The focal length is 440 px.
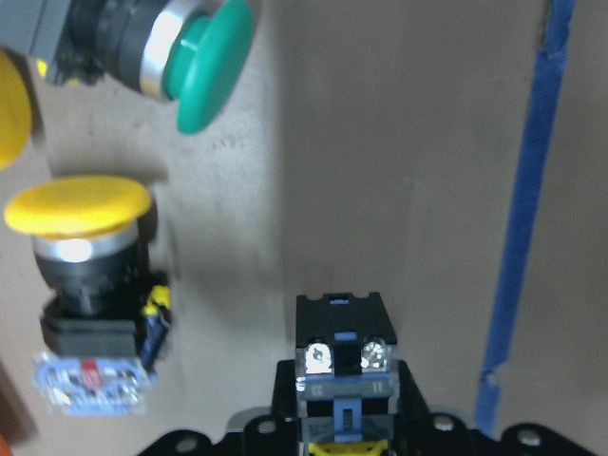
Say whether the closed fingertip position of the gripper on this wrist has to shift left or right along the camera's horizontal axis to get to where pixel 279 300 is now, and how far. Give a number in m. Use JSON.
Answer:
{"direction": "left", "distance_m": 0.024}

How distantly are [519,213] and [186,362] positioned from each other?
0.508 feet

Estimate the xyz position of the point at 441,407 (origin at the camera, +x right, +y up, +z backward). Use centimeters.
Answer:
(6.0, -7.9, -19.5)

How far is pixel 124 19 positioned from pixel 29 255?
109 millimetres

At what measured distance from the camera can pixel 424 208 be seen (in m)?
0.173

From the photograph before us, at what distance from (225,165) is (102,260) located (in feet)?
0.178

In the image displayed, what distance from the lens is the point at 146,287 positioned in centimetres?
17.1

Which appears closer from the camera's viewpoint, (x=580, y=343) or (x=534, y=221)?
(x=534, y=221)

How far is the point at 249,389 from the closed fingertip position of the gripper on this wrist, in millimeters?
61

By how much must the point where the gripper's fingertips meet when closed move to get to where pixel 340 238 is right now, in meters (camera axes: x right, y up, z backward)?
(0.001, 0.054, -0.017)

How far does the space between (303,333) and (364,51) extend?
0.097 metres

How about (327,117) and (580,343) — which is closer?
(327,117)

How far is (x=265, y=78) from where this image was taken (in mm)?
154

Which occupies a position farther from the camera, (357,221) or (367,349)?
(357,221)

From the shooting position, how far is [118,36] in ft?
0.390

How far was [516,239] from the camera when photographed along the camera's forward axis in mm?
179

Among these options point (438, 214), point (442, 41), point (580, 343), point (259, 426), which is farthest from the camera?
point (580, 343)

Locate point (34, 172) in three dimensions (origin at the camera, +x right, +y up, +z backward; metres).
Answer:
(-0.102, 0.022, -0.165)

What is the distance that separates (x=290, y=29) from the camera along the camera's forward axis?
0.149m

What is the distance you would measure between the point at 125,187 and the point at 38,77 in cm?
4.8

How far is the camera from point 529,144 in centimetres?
16.5

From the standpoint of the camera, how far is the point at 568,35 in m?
0.152

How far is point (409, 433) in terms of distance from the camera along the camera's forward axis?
0.117 metres

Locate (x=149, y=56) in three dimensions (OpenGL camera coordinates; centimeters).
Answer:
(-4.3, 4.7, -11.9)

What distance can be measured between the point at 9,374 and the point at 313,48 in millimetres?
194

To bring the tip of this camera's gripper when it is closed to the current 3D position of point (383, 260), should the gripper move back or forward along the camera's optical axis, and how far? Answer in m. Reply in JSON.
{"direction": "forward", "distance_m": 0.021}

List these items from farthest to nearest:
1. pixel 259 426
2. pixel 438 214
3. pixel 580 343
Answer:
pixel 580 343, pixel 438 214, pixel 259 426
